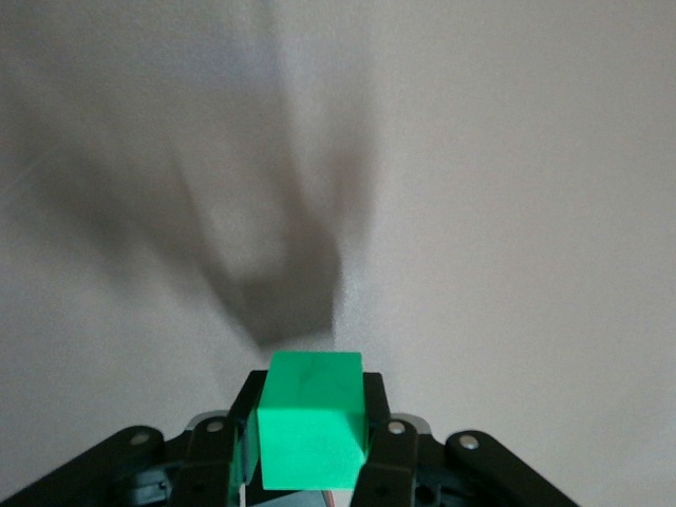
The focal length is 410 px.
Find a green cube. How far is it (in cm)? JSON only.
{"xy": [314, 421], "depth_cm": 12.8}
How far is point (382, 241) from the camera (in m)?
0.174
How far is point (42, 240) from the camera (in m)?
0.149
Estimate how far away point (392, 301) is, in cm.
18.9
